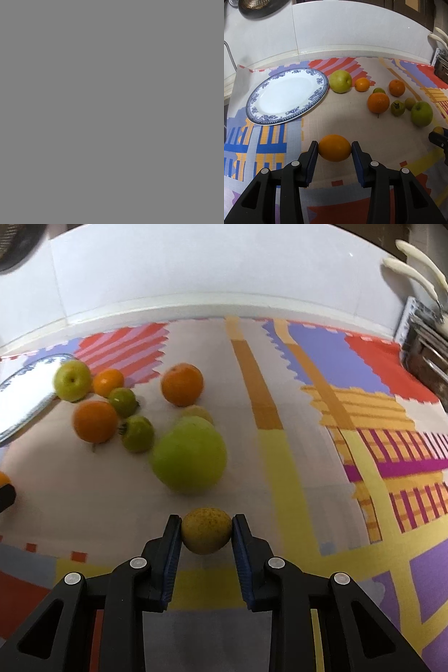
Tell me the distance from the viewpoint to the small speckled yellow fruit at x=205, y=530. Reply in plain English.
100 millimeters.
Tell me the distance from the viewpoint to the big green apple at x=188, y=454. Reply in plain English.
124 millimeters.
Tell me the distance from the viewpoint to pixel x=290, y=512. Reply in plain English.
146 millimeters.
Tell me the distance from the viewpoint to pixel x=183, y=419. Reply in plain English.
137 millimeters.
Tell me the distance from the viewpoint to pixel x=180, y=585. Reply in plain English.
112 millimeters.
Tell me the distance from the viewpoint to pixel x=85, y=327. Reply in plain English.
317 millimeters.
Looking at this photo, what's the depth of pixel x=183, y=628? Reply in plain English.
It's 95 millimeters away.
